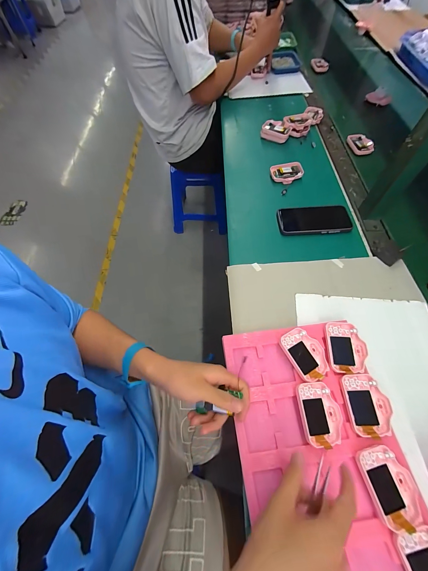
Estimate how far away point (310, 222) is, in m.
0.552
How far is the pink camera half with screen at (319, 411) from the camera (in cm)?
35.6
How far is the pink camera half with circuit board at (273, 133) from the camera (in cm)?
72.6
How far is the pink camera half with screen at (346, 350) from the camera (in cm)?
40.2
